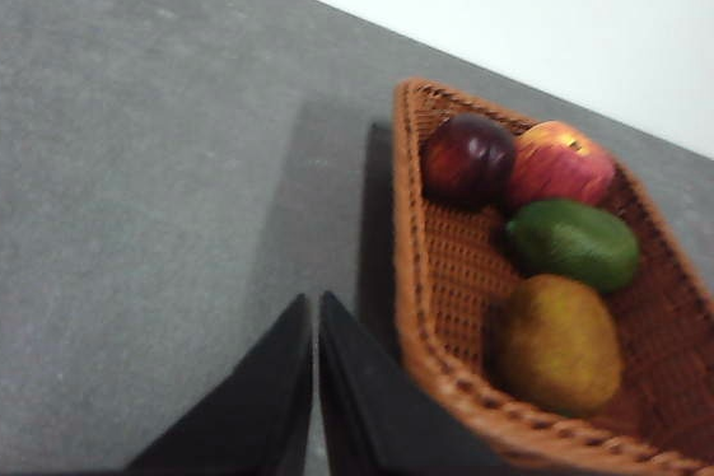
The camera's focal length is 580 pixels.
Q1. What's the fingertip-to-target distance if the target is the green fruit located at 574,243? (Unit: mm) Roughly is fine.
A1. 269 mm, roughly.

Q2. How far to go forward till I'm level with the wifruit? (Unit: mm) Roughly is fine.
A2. Looks like 114 mm.

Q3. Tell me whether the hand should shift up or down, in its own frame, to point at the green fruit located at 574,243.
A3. For pointing at the green fruit located at 574,243, the required vertical shift in the gripper's frame is down.

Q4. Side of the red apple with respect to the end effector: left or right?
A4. I'd say right.

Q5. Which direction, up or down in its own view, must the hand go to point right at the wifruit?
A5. Head down to aim at the wifruit.

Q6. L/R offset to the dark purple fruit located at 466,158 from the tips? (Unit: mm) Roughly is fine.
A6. For the dark purple fruit located at 466,158: 96 mm right.

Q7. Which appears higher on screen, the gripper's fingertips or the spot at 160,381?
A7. In the camera image, the gripper's fingertips appear higher than the spot at 160,381.

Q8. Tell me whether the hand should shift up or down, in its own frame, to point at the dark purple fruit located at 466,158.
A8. To aim directly at the dark purple fruit located at 466,158, the end effector must shift, in its own frame, down.

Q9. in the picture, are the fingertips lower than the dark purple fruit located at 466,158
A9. Yes.

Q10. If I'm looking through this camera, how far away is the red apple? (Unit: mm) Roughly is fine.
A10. Depth: 384 mm.

